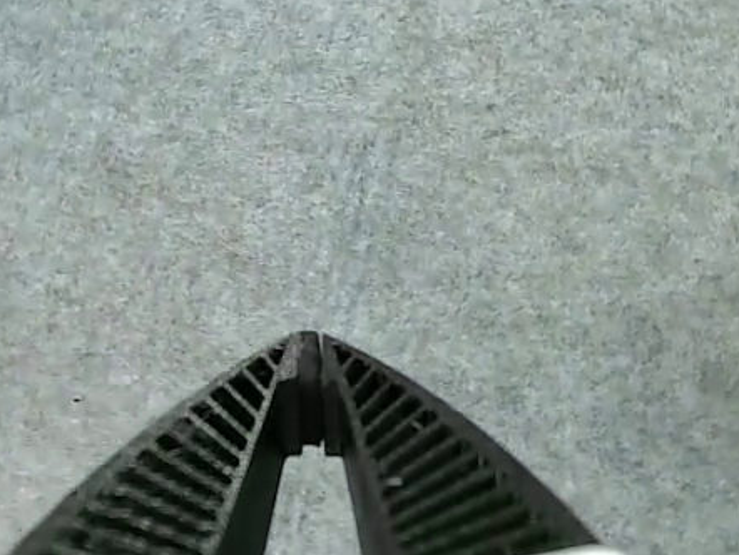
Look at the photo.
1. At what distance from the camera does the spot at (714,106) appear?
Roughly 31.9 centimetres.
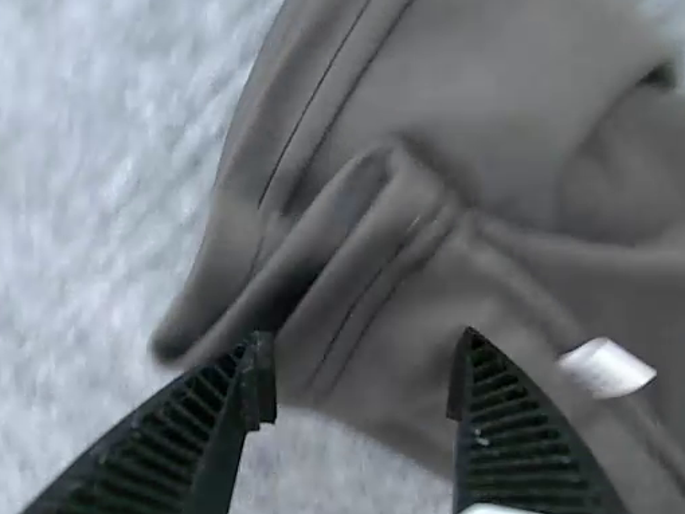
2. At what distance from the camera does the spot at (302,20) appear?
Roughly 11.6 centimetres.
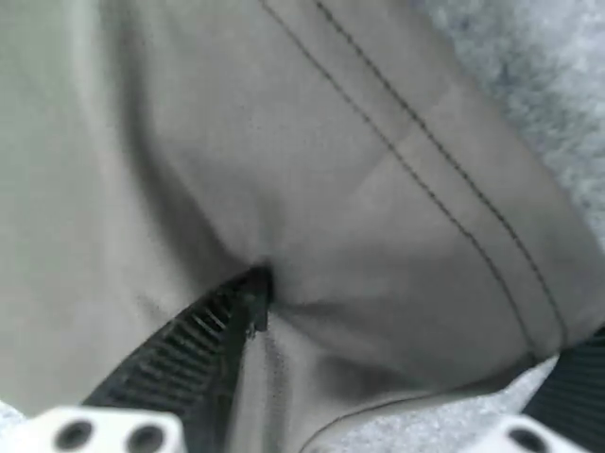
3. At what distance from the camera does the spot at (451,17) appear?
Roughly 8.5 centimetres.
